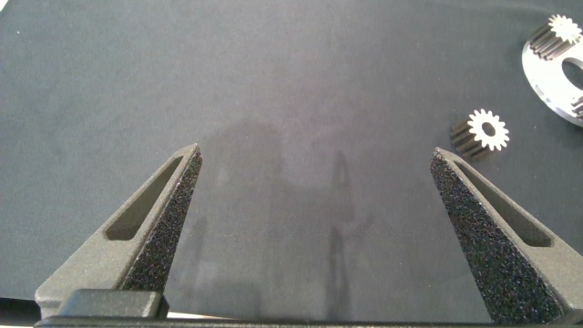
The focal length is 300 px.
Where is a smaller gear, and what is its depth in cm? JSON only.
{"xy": [480, 138], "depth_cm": 26.1}
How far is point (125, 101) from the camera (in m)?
0.23
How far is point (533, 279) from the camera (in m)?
0.07
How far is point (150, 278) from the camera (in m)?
0.08
